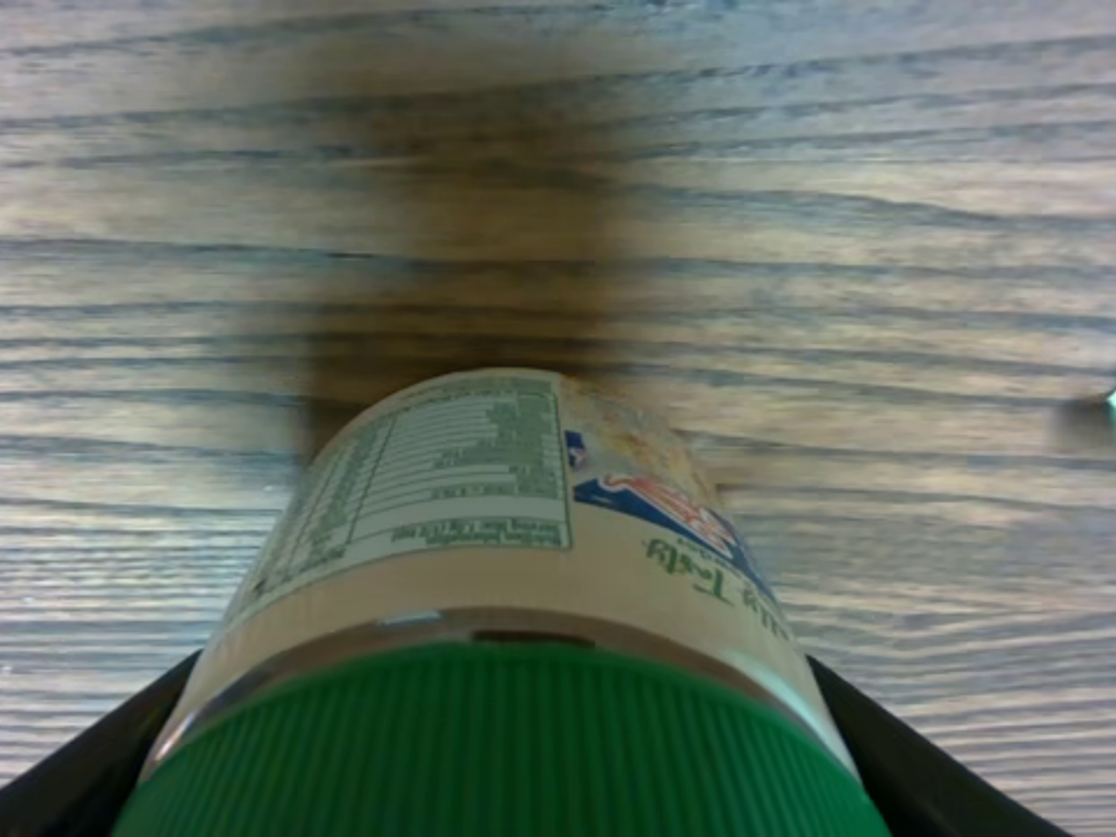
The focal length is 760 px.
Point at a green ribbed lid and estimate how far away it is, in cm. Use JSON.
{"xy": [456, 740], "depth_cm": 5.6}
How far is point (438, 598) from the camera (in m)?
0.067
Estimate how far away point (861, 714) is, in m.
0.075
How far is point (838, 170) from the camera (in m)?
0.098
